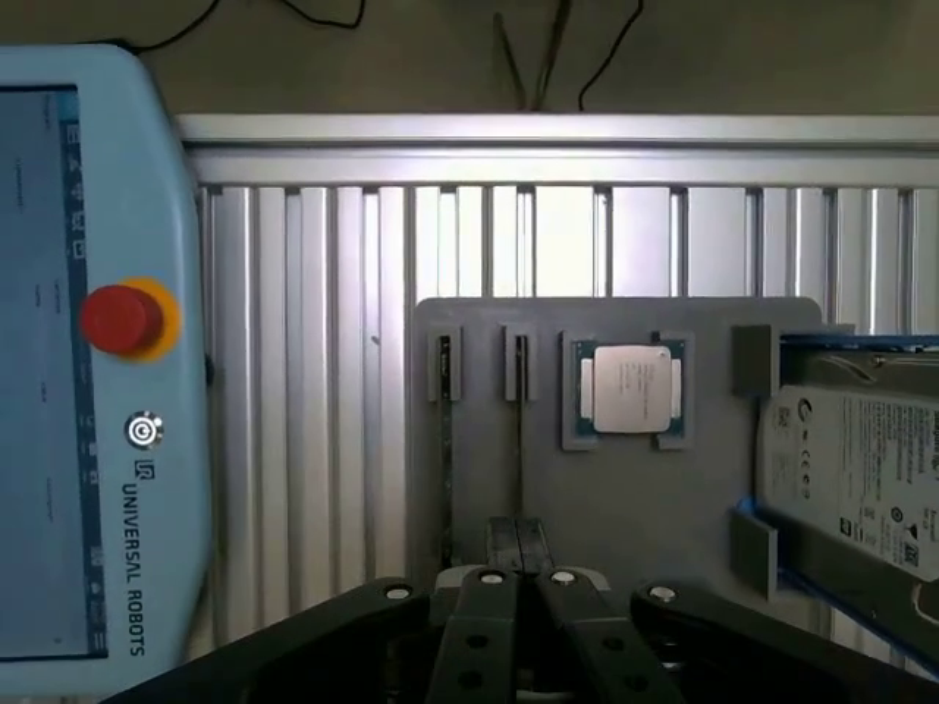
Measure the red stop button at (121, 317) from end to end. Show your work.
Real size ≈ 2.8 cm
Edges: (121, 285), (121, 354)
Size in the image = 354 - 285 = 69 px
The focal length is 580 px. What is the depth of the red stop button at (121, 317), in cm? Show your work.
Distance from the camera = focal length × real size / size in the image = 580 × 2.8 / 69 = 23.5 cm
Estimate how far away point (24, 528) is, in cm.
26.5
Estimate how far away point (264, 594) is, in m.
0.301
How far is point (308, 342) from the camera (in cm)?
29.9
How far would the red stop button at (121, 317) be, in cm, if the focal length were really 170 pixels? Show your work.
Distance from the camera = focal length × real size / size in the image = 170 × 2.8 / 69 = 6.9 cm
